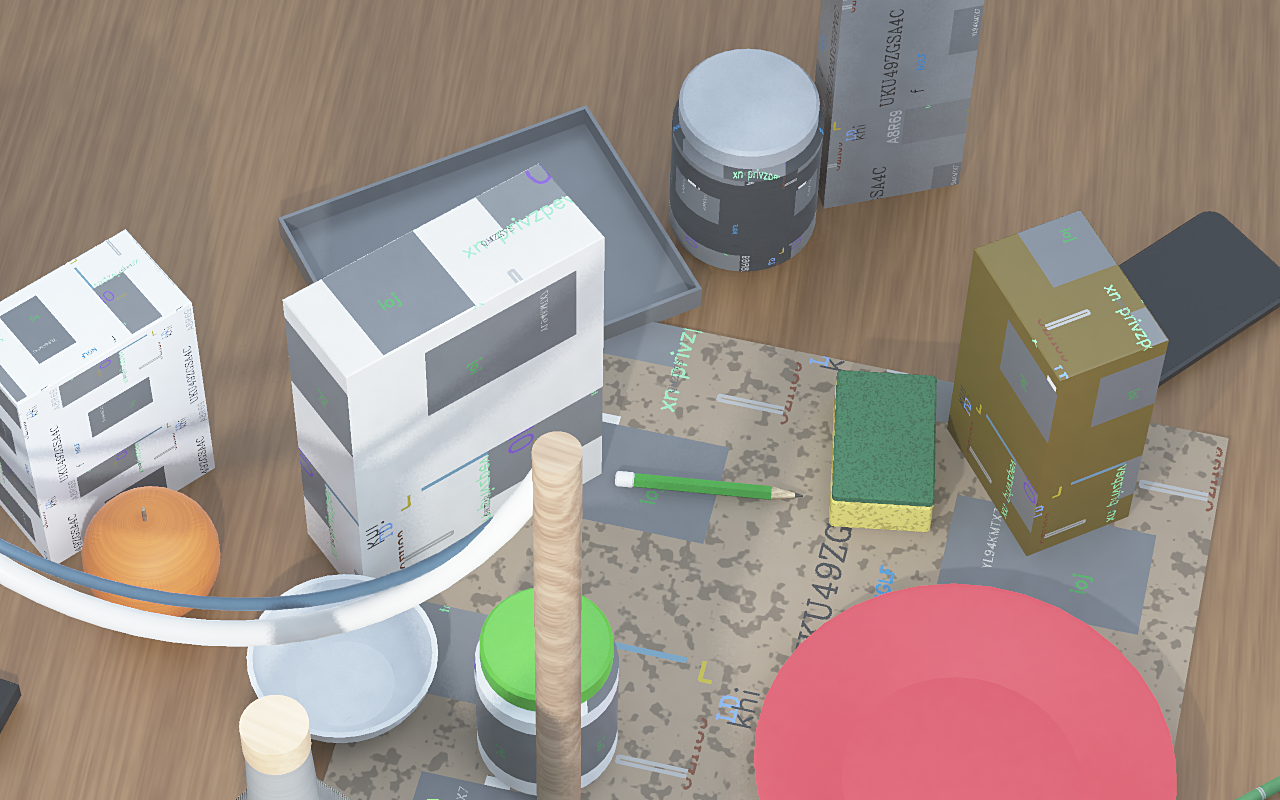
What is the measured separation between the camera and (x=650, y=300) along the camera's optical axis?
2056mm

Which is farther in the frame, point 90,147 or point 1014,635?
point 90,147

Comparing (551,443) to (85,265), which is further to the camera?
(85,265)

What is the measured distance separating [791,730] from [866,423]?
19.2 cm

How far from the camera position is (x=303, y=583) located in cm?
190.2

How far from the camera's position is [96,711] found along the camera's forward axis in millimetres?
1896

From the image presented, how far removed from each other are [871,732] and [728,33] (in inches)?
19.57

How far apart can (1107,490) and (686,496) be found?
0.756 feet

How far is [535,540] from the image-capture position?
152.0 cm

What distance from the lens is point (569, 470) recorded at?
1.47 meters

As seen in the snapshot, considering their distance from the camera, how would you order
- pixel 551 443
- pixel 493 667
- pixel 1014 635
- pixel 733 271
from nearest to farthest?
pixel 551 443 → pixel 493 667 → pixel 1014 635 → pixel 733 271

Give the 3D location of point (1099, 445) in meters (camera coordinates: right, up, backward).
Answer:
(0.243, -0.024, -1.897)

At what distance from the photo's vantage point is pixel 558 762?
166.2 centimetres

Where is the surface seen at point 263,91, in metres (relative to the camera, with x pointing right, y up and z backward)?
(-0.225, 0.185, -2.147)

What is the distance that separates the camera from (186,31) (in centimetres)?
217.3

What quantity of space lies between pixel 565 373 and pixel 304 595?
11.20 inches

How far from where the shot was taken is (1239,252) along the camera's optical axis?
6.803 feet
